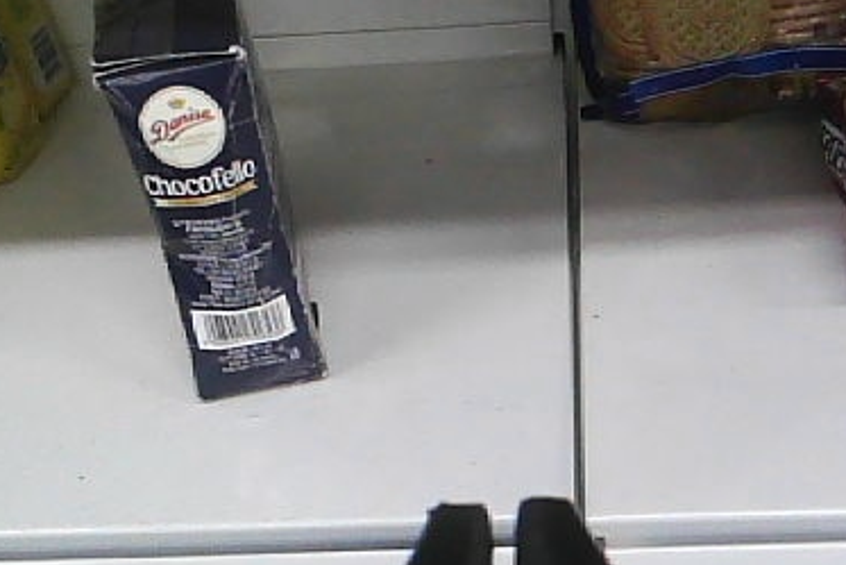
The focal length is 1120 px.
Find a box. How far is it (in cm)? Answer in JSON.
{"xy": [173, 69], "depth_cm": 30.9}
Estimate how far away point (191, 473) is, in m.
0.345
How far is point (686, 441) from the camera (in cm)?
32.8
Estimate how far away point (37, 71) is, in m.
0.560
